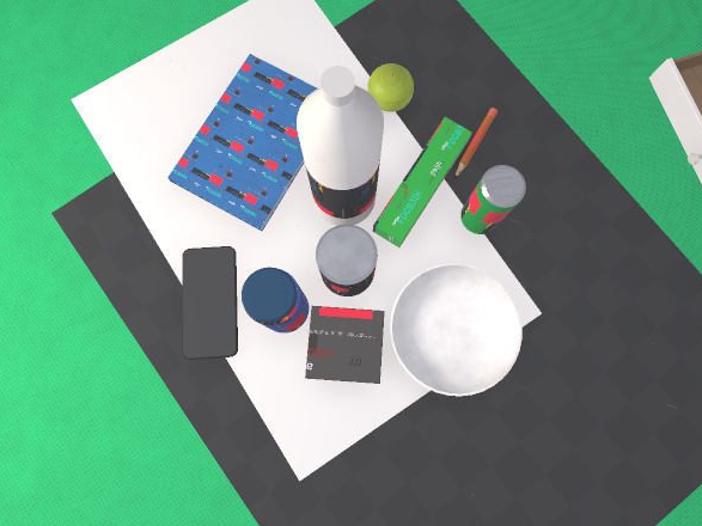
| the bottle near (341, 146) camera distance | 20.2 inches |
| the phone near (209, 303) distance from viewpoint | 28.8 inches |
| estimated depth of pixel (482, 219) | 27.0 inches |
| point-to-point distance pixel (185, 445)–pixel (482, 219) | 37.7 inches |
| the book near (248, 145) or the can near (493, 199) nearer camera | The can |
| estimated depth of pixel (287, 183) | 29.7 inches |
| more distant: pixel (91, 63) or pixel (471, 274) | Pixel (91, 63) |
